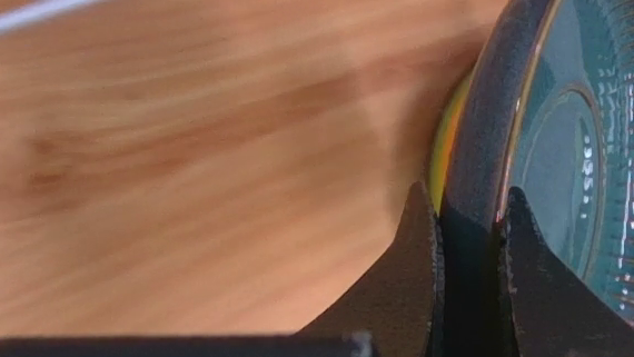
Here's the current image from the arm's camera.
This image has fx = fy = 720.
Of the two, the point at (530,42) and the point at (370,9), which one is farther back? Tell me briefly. The point at (370,9) is the farther one.
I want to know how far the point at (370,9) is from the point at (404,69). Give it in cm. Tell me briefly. Best guess: 3.1 cm.
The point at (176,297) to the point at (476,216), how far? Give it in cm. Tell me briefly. roughly 19.6 cm
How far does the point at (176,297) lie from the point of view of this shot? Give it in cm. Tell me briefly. The depth is 29.1 cm.
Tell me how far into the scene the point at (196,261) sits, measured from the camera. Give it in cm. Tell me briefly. Estimated at 29.4 cm.
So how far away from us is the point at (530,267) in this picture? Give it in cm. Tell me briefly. Maybe 9.6 cm.
